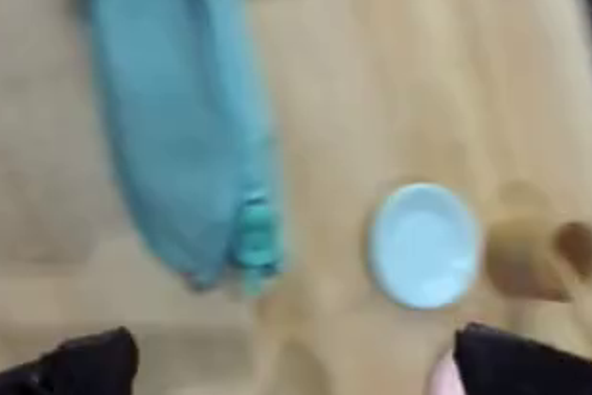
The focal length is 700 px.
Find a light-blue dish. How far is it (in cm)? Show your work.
Location: (426, 227)
Opposite edges: (425, 185), (425, 307)
Size in the image = 307 − 185 = 122 px
Real size ≈ 7.8 cm
Depth = focal length × real size / size in the image = 700 × 7.8 / 122 = 44.8 cm
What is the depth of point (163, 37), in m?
0.326
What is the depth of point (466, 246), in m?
0.459
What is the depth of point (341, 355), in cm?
44.4
